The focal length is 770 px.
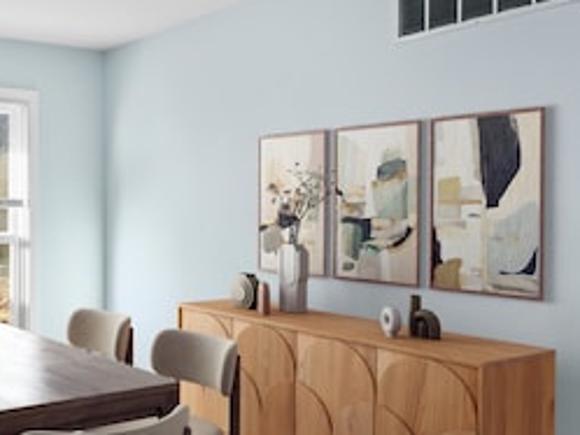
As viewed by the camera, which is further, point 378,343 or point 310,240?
point 310,240

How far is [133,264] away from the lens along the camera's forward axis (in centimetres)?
550

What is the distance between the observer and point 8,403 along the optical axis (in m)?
2.17

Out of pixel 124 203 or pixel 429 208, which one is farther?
pixel 124 203

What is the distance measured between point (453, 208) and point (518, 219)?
0.97 ft

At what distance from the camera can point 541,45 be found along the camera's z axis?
3.19m

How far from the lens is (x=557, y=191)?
10.3 feet

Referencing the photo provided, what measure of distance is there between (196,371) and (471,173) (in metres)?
1.42

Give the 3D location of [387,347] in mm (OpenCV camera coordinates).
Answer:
(360, 503, 3073)

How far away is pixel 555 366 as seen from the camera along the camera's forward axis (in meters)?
3.13

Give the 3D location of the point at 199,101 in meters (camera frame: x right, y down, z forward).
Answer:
(-0.60, -0.75, 4.91)

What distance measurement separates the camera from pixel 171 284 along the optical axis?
5.14 m

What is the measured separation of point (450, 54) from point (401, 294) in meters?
1.10

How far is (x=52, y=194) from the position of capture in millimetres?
5552

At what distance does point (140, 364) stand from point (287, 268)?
6.54ft

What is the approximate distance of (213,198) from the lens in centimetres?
481

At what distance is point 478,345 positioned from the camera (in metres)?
3.15

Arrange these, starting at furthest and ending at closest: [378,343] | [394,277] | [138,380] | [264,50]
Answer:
[264,50]
[394,277]
[378,343]
[138,380]

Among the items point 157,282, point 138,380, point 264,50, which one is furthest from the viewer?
point 157,282

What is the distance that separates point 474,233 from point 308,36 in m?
1.46

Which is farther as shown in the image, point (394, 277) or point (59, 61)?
point (59, 61)

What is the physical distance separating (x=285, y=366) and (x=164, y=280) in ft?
6.24

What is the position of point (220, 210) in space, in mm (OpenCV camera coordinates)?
(-448, -44, 4758)
